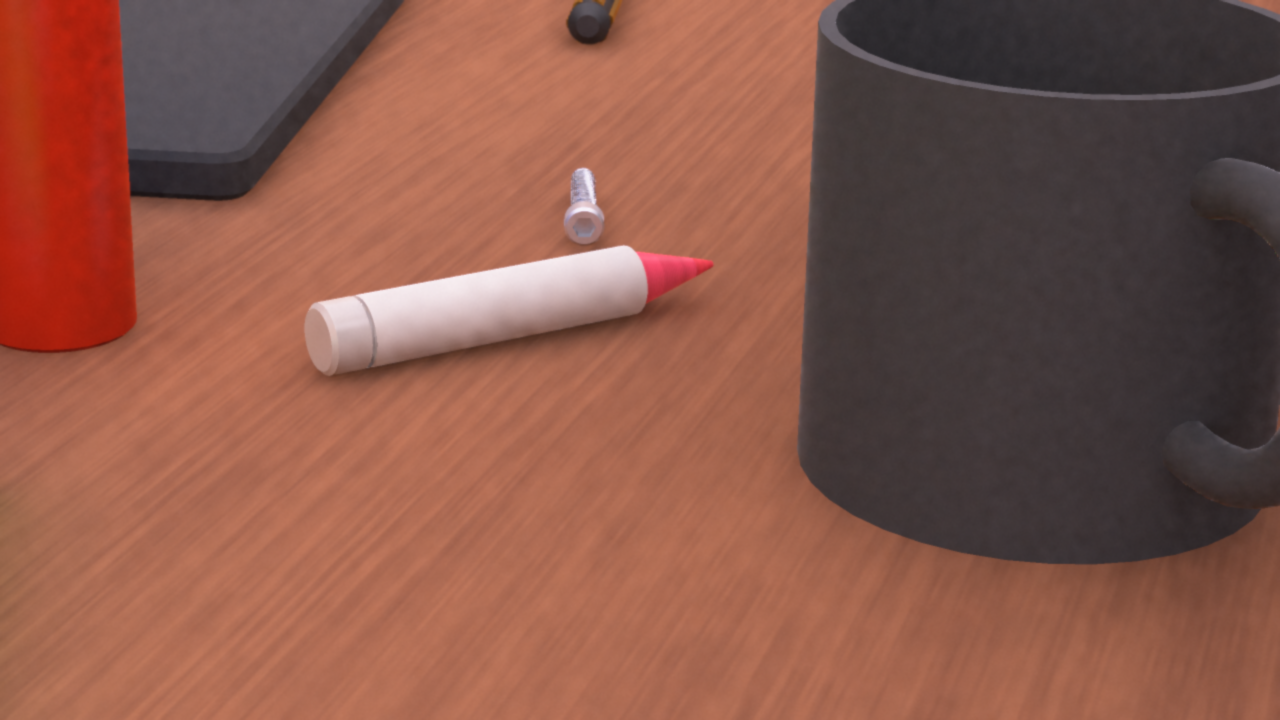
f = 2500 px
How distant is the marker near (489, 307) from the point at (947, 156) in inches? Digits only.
5

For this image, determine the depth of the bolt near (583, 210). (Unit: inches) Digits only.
23

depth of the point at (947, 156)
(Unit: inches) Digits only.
16

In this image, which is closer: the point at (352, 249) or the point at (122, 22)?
point at (352, 249)

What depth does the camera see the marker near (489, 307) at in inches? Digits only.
20

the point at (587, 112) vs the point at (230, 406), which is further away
point at (587, 112)

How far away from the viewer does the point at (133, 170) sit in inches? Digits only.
24

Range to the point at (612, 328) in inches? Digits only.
21

